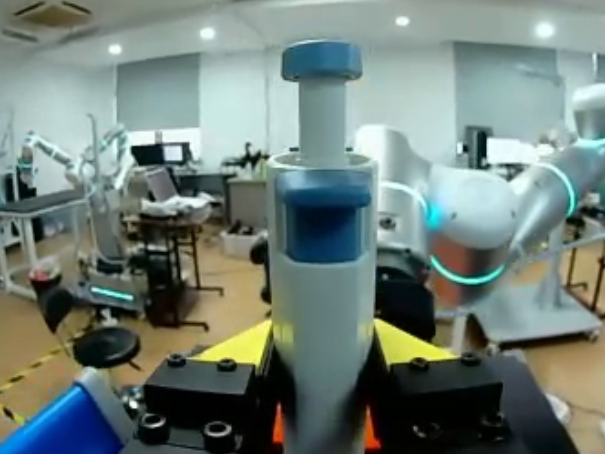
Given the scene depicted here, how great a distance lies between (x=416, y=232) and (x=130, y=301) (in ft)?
8.208

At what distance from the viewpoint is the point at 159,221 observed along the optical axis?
2202 mm

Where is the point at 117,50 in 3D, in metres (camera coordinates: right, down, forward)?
(-2.631, -2.382, 4.553)

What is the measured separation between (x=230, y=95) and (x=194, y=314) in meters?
3.746

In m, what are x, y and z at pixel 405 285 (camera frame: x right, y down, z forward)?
(0.071, 0.041, 0.260)

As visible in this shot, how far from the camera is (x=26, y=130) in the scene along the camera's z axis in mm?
4024

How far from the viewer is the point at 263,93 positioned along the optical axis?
5.280 meters

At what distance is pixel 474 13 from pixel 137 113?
510.9cm

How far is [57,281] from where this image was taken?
8.066 ft

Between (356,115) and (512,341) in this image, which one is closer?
(512,341)

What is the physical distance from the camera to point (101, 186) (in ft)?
8.624

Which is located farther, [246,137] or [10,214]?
[246,137]

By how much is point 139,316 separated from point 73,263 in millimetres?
1317

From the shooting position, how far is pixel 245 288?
3.091 metres

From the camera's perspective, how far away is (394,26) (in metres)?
4.116

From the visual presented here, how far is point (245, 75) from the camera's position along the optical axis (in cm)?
526.0

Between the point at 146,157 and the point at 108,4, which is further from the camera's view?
the point at 146,157
